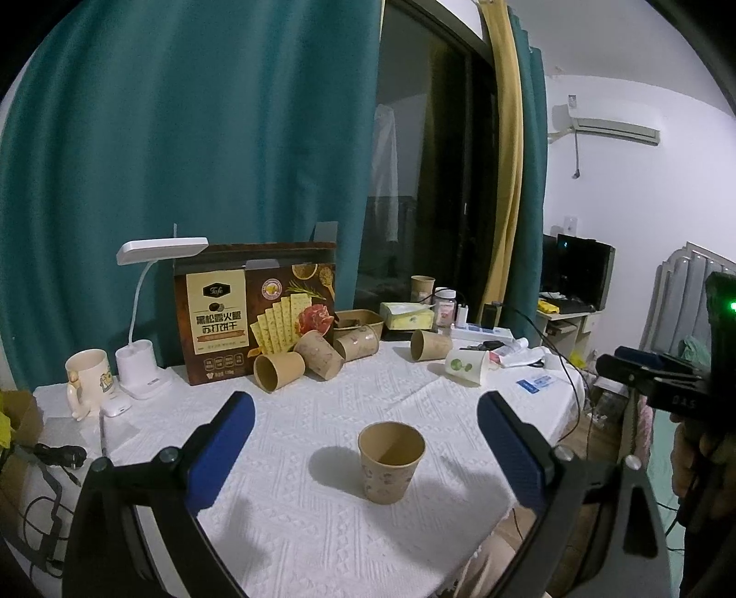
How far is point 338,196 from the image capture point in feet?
2.07

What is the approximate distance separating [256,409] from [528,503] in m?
0.45

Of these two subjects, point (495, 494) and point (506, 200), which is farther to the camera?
point (506, 200)

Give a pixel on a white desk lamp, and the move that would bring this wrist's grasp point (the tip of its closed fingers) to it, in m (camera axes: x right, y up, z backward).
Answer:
(139, 366), offset (-0.424, -0.065, -0.272)

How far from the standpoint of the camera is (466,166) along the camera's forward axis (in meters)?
1.17

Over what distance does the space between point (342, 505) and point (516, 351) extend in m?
0.60

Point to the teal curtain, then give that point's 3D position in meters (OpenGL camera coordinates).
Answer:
(184, 138), at (-0.359, 0.350, -0.399)

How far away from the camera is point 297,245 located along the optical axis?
531mm

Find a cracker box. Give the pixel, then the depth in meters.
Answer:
[255,318], 0.514 meters

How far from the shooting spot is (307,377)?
1.811 feet

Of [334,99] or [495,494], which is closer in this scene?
[495,494]

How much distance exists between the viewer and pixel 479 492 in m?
0.29

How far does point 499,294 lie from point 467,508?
1.10 meters

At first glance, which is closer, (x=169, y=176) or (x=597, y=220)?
(x=169, y=176)

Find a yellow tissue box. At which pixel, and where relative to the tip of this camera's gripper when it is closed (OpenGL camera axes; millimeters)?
[407, 318], offset (112, 24, -593)

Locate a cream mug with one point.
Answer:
(88, 380)

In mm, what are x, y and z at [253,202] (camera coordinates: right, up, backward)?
(-246, 247, -561)

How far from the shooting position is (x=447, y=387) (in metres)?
0.54

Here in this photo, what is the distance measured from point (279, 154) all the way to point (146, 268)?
1.301 feet

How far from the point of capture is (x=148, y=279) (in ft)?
1.50

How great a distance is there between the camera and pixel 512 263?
3.826ft

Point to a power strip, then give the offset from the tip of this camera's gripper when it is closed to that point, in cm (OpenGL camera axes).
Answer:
[483, 331], offset (34.7, -1.7, -64.1)

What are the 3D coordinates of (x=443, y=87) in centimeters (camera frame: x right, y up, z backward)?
(43.4, 124.0, -113.3)
